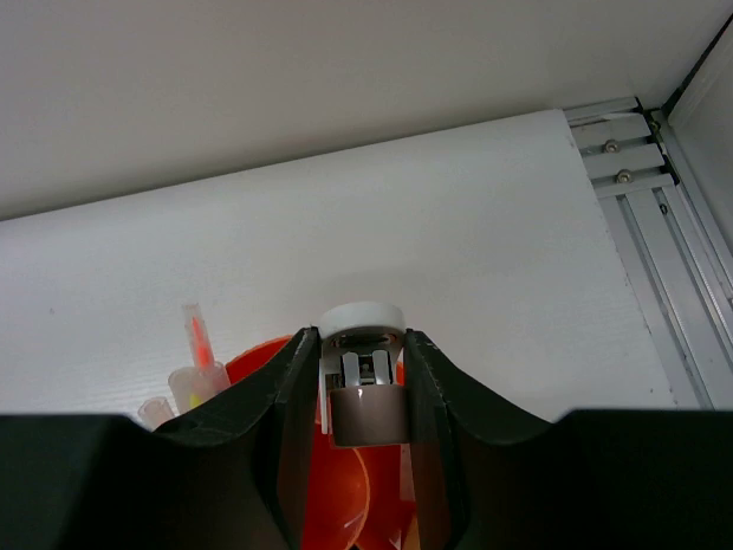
**Question:** Which is farther away in this picture, the spot at (672, 159) or the white-capped cylinder located at (364, 383)? Format: JSON
**Answer:** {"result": "spot at (672, 159)"}

**Question:** Along the optical axis, what's the offset from the spot at (142, 109) to the spot at (417, 151)? (Unit: centimetres) Format: JSON
**Answer:** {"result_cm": 6.5}

**Question:** Tell me how far into the scene the spot at (477, 209) sits, measured from the camera. (Unit: centimetres) Format: JSON
**Answer:** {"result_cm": 35.9}

**Question:** Judge whether the spot at (712, 248) lies more than 20 cm away from the camera. Format: JSON
**Answer:** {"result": true}

**Question:** What's the as-the-crow-flies distance from the spot at (142, 109) to the white-capped cylinder located at (364, 383)? (Unit: centimetres) Format: JSON
**Answer:** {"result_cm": 27.9}

**Question:** How much distance separates the camera from the spot at (248, 115)? (Unit: centimetres) Format: JSON
**Answer:** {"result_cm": 33.7}

